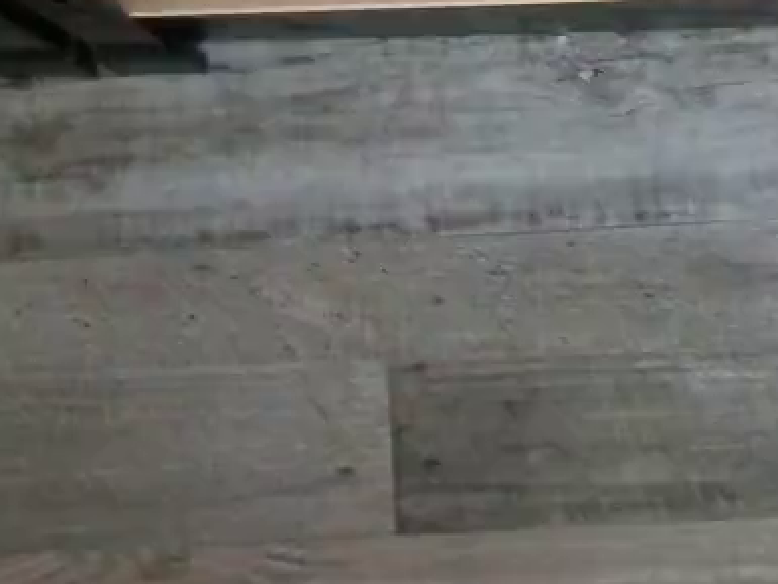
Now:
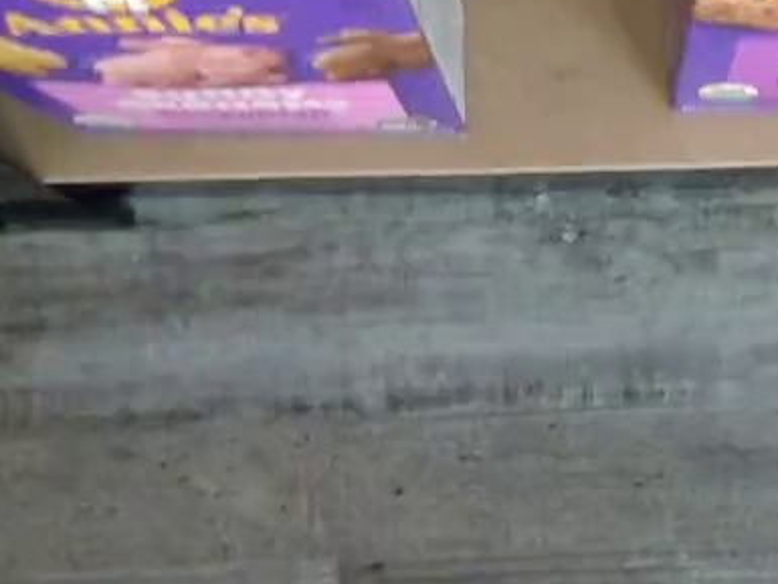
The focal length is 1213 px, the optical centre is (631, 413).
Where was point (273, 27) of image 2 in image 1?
out of view
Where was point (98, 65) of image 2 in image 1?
out of view
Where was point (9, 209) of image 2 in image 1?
[100, 52]
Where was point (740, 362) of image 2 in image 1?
[739, 186]
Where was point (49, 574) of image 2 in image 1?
[140, 372]
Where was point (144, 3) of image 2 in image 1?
out of view
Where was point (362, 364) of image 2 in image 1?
[405, 190]
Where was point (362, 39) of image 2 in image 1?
out of view
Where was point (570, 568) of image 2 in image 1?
[588, 369]
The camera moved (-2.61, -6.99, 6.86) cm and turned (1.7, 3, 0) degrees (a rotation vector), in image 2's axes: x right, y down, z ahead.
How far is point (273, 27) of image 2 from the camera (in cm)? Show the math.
Same point in image 1: out of view, so can't triangulate
Estimated depth ≈ 31.1 cm
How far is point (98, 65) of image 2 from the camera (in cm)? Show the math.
Same point in image 1: out of view, so can't triangulate
Estimated depth ≈ 34.3 cm
